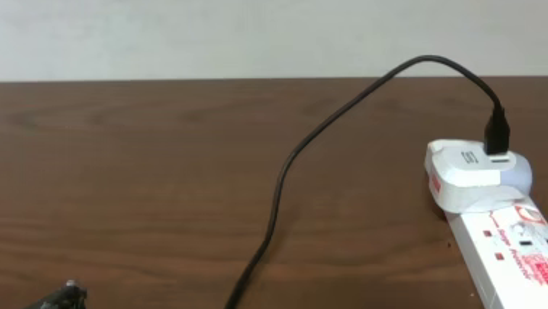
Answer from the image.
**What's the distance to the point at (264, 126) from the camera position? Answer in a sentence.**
The camera sees the point at (264, 126) at a depth of 19.9 inches.

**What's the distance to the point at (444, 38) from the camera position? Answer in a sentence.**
The camera sees the point at (444, 38) at a depth of 22.8 inches.

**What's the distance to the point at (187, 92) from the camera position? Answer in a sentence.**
The camera sees the point at (187, 92) at a depth of 23.3 inches.

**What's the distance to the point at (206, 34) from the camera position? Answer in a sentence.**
The camera sees the point at (206, 34) at a depth of 23.4 inches.

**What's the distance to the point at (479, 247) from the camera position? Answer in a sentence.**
The camera sees the point at (479, 247) at a depth of 11.8 inches.

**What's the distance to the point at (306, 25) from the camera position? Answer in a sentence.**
The camera sees the point at (306, 25) at a depth of 22.9 inches.

